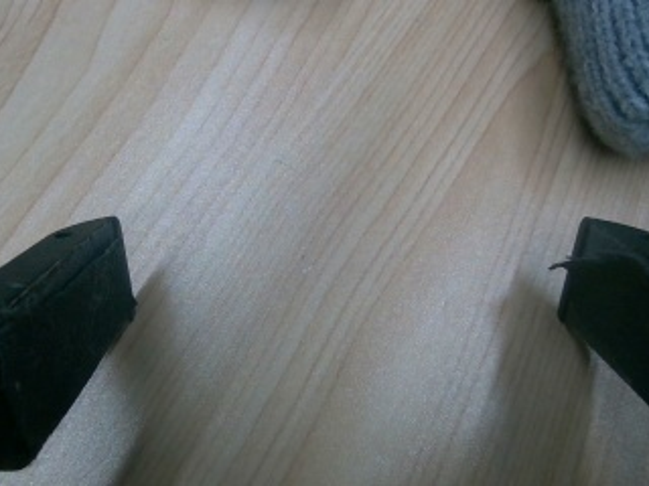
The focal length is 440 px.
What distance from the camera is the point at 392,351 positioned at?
94 millimetres

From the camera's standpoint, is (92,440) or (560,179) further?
(560,179)

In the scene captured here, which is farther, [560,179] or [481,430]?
[560,179]

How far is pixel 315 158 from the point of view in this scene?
111 millimetres

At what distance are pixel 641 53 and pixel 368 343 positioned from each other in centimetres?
9.3

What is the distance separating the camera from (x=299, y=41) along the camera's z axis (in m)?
0.126

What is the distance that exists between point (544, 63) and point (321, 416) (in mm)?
113

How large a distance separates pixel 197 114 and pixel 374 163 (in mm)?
48

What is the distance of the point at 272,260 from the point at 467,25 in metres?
0.092

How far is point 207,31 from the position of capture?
127 millimetres

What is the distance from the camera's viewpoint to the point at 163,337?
0.094 meters

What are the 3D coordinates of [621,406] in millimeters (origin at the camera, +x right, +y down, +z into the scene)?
(61, 34, 91)

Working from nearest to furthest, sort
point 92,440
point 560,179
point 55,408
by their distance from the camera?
1. point 55,408
2. point 92,440
3. point 560,179

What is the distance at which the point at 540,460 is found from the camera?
87 millimetres

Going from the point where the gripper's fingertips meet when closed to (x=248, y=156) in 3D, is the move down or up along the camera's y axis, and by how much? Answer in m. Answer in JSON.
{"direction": "up", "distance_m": 0.024}

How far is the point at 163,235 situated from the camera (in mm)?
102

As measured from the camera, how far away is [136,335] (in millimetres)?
94

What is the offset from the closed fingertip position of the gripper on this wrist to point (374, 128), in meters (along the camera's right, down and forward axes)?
(0.005, -0.032, 0.003)

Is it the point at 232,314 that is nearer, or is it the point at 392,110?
the point at 232,314

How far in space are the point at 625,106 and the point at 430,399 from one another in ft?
0.270

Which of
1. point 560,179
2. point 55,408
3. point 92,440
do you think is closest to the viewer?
point 55,408

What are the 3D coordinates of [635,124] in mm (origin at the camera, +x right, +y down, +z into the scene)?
(74, -28, 106)

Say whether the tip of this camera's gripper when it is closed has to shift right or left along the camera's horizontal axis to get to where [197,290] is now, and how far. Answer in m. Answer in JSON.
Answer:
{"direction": "left", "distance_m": 0.036}

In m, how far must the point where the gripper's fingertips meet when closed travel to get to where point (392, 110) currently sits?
0.039

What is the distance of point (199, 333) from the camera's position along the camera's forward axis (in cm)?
9.4

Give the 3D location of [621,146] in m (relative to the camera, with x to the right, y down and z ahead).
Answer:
(0.074, -0.024, 0.110)

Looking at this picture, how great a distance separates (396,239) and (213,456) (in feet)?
0.197
